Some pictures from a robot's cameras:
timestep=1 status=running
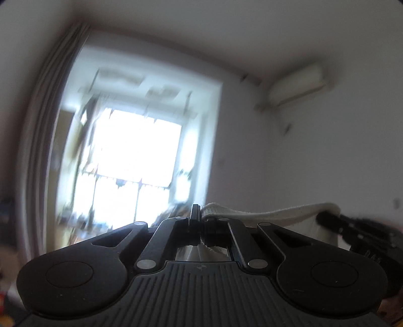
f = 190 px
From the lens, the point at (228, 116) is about 2.01 metres away.
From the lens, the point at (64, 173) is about 1.66 metres away.
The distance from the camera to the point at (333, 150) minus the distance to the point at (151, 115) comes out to -1.59 metres.
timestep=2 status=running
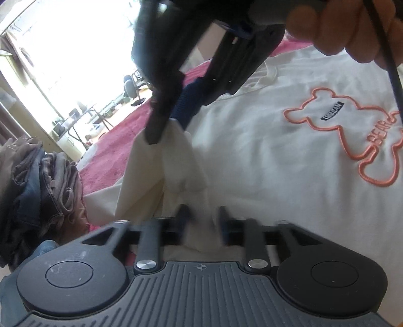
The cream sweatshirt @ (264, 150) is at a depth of 0.21 metres.
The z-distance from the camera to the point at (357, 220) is 0.11 metres.
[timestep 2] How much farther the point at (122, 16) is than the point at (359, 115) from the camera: 1.95 metres.
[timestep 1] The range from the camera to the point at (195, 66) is 1.94 metres.
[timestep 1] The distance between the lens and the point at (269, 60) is 1.82 metres.
